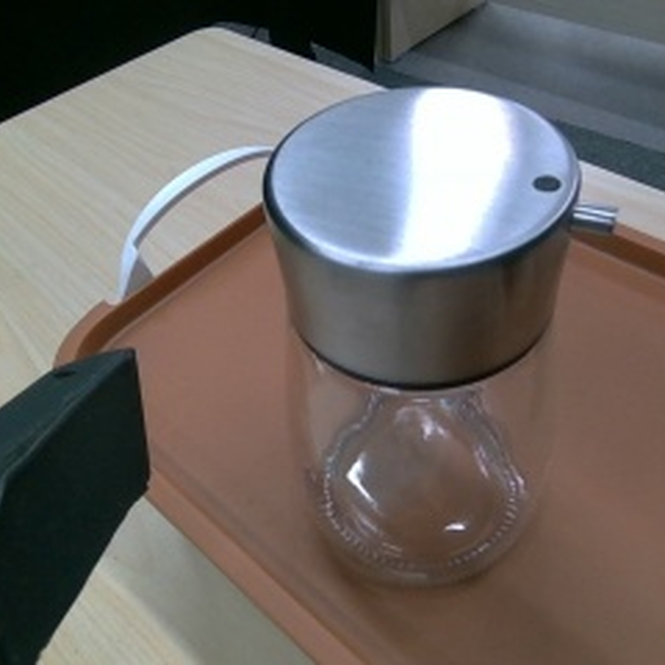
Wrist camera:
From the camera's viewpoint, should the brushed steel lid be moved left or right to close the sideways gap to the white handle?

Left

Which word wrongly describes where the white handle is relative to the brushed steel lid, left or right?

Right

Using a heat-style depth colormap where near is light and far is dark, would the brushed steel lid or the white handle be the lighter patch? Answer the brushed steel lid or the white handle.

The brushed steel lid

For a time-of-flight sensor at the lens, would the brushed steel lid or the white handle return its echo later? Answer the brushed steel lid or the white handle.

The white handle

